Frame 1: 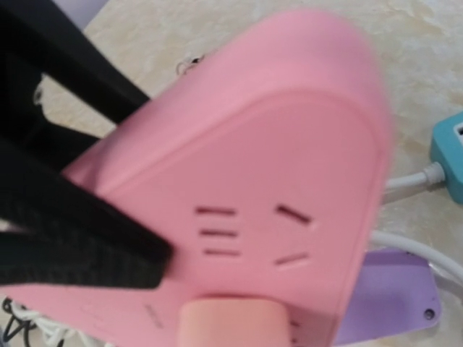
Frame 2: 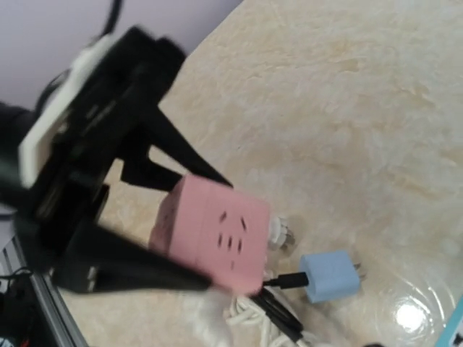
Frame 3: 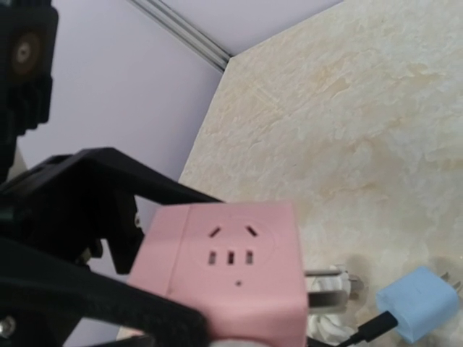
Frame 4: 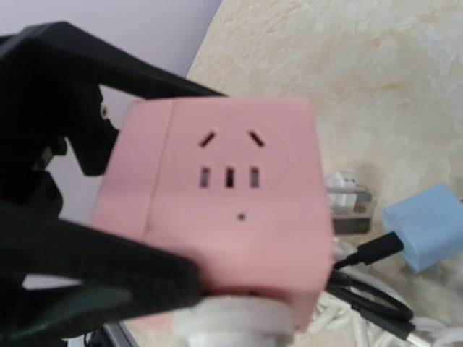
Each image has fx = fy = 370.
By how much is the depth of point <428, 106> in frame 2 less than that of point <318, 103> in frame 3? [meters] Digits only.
0.085
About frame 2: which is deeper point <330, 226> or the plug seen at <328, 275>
point <330, 226>
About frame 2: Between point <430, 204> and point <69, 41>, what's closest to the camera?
point <430, 204>
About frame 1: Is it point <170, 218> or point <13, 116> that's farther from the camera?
point <13, 116>
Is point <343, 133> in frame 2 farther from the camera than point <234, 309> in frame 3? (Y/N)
Y
